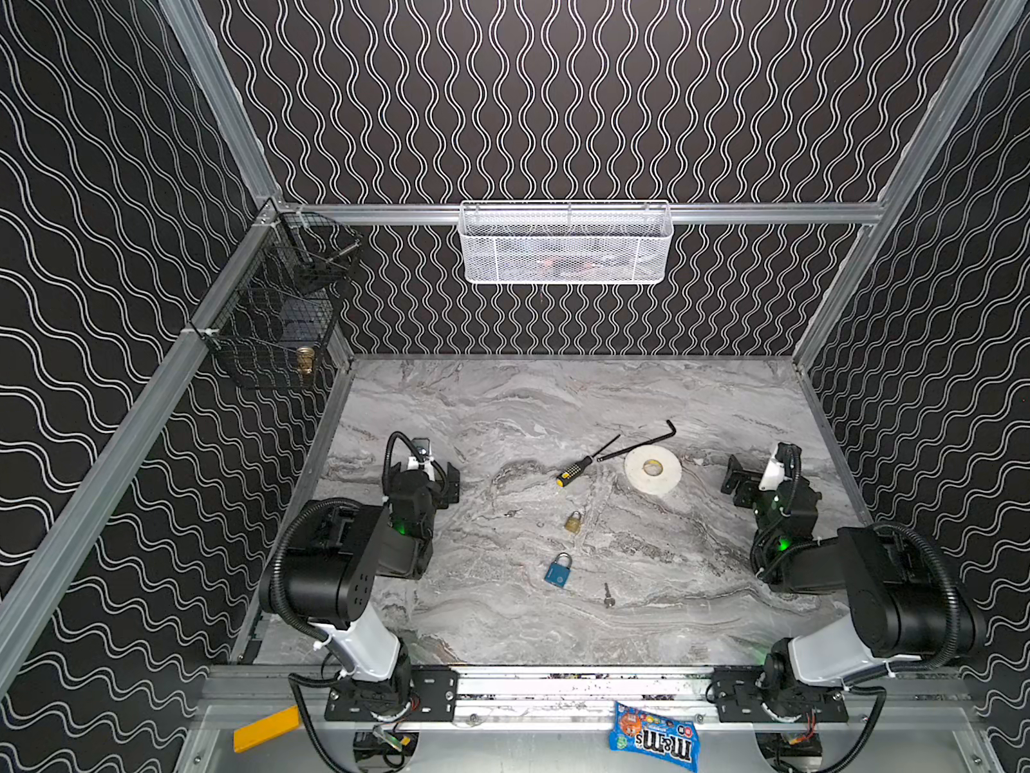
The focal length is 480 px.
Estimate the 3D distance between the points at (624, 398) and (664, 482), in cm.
24.3
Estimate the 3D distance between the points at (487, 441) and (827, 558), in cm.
68.0
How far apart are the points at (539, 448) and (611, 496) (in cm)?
19.0
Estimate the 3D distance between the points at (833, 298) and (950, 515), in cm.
51.5
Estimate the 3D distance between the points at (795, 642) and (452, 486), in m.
0.60
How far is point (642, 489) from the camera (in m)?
0.99
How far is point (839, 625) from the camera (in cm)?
56.6
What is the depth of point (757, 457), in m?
1.04
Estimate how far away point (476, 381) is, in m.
1.18
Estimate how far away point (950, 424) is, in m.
0.79
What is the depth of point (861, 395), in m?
1.03
